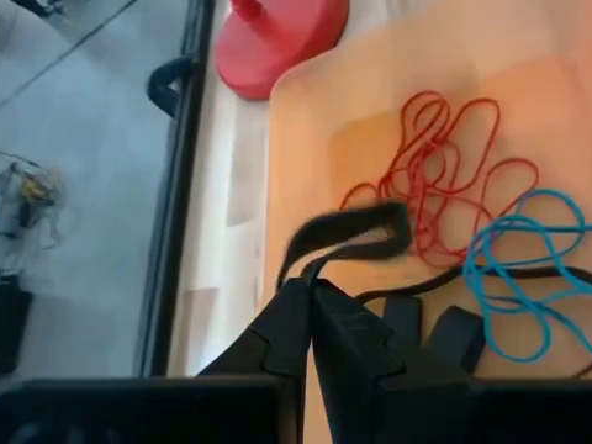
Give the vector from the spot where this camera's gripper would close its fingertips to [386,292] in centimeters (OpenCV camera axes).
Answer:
(5.1, 2.3, 13.4)

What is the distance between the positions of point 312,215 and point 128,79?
2634 mm

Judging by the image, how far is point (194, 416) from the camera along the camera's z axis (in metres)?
0.034

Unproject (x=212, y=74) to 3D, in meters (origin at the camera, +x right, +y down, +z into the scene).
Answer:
(-0.095, -0.167, 0.447)

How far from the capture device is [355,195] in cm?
29.3

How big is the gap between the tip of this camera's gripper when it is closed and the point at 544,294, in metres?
0.158

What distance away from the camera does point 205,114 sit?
43.2 cm

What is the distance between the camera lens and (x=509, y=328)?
0.702ft

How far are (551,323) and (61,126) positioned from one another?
3331 millimetres

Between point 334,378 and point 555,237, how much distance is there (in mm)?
190

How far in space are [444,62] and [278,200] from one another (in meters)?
0.144

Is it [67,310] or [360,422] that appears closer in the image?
[360,422]

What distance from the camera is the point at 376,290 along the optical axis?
0.249m

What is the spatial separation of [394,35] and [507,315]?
0.580ft

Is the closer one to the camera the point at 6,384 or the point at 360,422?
the point at 360,422

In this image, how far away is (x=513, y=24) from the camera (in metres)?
0.238

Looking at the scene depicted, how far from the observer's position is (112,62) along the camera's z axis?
8.959 ft

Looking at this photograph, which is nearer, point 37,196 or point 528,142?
point 528,142

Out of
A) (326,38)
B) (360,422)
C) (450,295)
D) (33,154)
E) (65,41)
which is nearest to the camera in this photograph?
(360,422)

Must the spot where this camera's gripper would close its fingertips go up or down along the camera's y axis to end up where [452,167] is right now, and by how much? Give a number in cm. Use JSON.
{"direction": "up", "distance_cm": 5.5}

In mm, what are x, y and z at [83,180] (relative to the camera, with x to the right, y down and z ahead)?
(-1319, -257, 2390)

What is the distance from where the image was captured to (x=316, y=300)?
0.091 meters

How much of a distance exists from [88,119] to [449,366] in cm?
305.3

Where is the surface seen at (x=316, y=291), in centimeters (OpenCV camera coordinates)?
(0.5, 1.7, 9.6)

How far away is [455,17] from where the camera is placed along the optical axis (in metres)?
0.238

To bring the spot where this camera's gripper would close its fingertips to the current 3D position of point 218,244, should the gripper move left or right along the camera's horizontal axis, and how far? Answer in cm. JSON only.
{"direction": "left", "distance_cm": 7.3}

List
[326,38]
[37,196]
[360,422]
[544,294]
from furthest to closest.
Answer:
[37,196] → [326,38] → [544,294] → [360,422]
